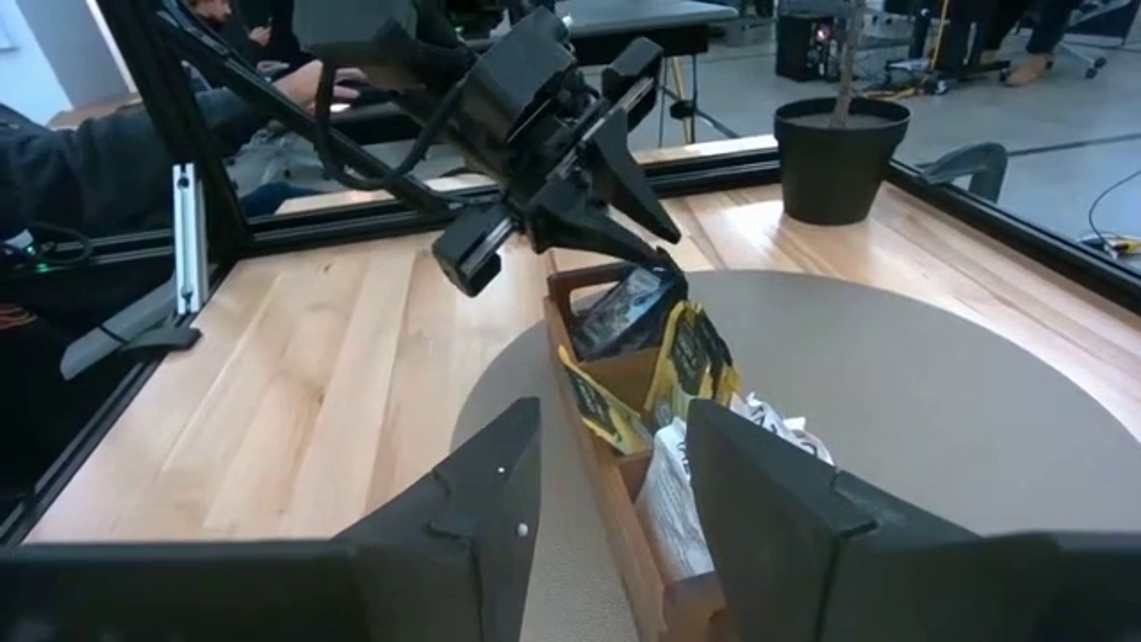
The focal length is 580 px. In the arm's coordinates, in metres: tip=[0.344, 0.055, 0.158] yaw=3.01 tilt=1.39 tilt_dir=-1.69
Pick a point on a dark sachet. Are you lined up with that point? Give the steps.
Dark sachet: at (623, 307)
Where the gripper would land if lowered straight down: below the image
Error right in the image ≈ 0.014 m
Error up in the image ≈ 0.226 m
Image right, in the arm's axes = (cos(yaw), sin(yaw)) = (cos(3.01), sin(3.01)) = (-0.991, 0.131)
Image up, in the arm's axes = (-sin(yaw), cos(yaw)) = (-0.131, -0.991)
Move = error right × image right + error up × image up = 0.014 × (-0.991, 0.131) + 0.226 × (-0.131, -0.991) = (-0.043, -0.222) m
Goal = tip + move = (0.344, 0.055) + (-0.043, -0.222) = (0.301, -0.167) m
Distance to move = √((-0.043)² + (-0.222)²) = 0.226 m
Lined up (within 0.02 m)? 0.226 ≥ 0.02, so no
